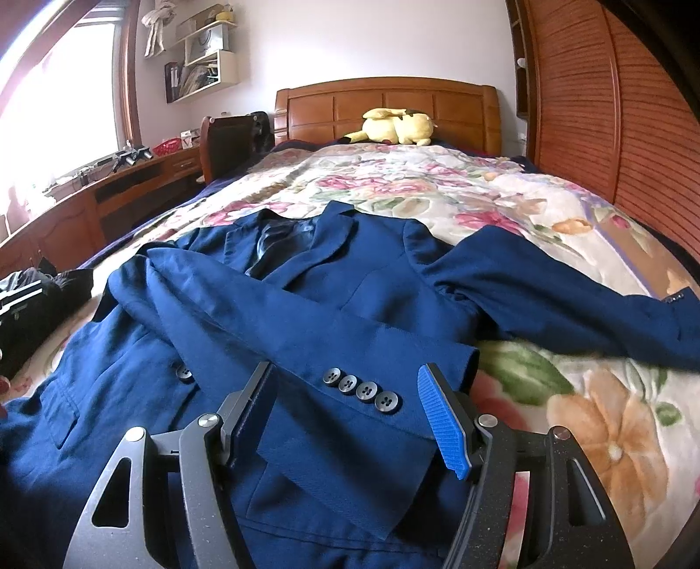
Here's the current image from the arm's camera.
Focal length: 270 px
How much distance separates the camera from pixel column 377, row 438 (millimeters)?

125 mm

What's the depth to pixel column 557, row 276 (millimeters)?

182 mm

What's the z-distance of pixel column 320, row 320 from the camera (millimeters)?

207 mm

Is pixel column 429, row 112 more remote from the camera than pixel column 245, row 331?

yep

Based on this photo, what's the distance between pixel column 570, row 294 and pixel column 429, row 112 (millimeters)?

1575 mm

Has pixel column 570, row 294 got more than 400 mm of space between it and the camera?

nope

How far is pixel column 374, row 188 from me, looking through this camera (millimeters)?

647 mm

